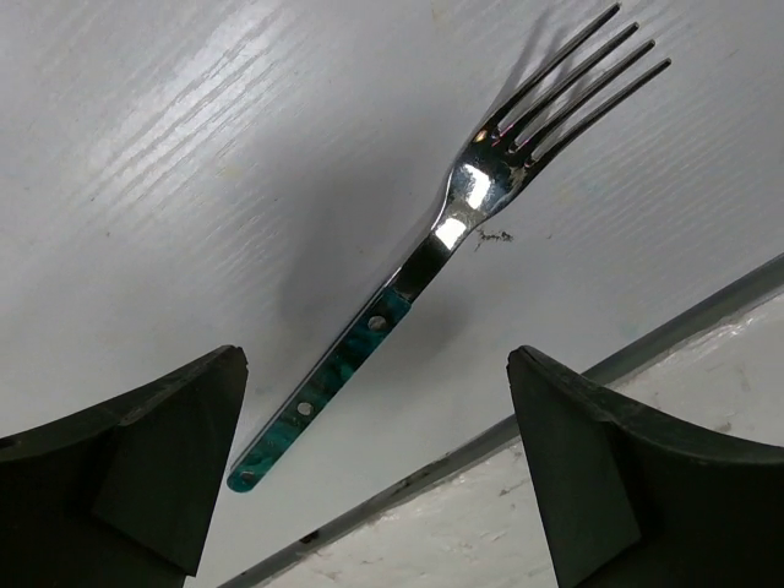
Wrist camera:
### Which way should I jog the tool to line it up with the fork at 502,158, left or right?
right

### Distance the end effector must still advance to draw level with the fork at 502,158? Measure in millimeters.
48mm

